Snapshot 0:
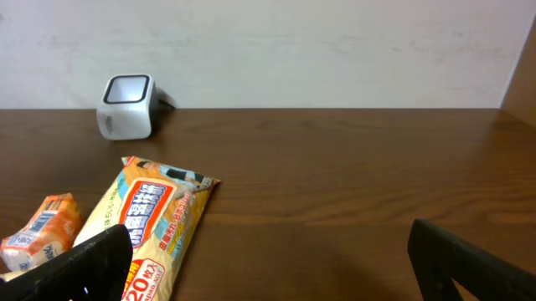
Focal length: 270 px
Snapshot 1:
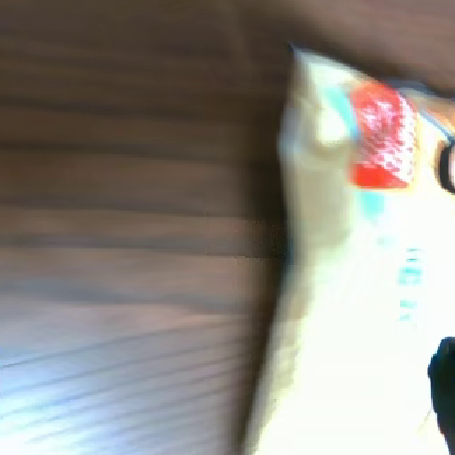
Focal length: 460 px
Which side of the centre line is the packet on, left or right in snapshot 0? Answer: left
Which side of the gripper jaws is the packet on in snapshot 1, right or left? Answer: right
